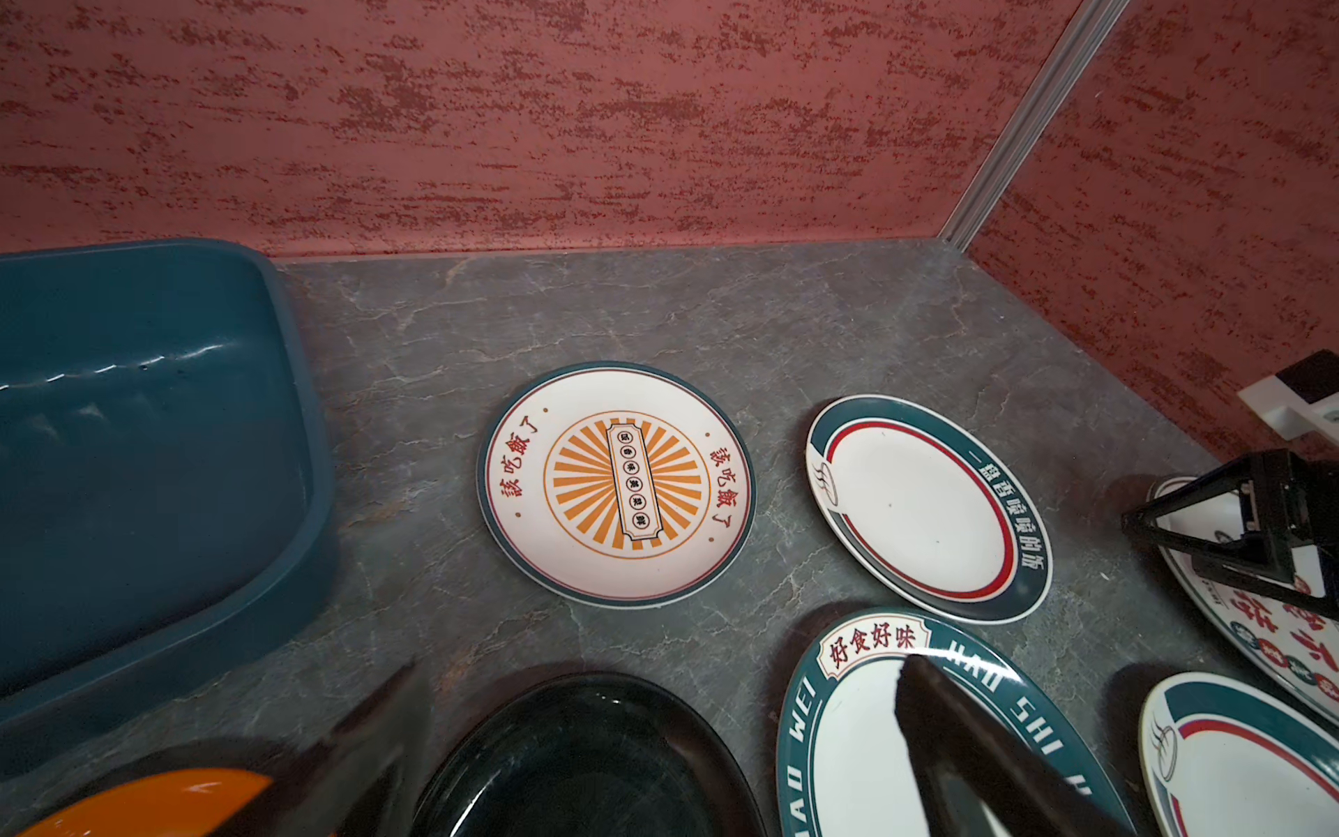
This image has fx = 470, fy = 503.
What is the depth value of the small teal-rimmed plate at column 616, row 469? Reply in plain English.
Roughly 319 millimeters.
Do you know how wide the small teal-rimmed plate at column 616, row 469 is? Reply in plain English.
Somewhere near 176 millimeters.
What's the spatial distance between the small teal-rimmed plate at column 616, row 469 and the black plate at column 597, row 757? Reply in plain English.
Looks like 154 millimeters.
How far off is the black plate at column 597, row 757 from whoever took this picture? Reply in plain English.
It's about 212 millimeters away.
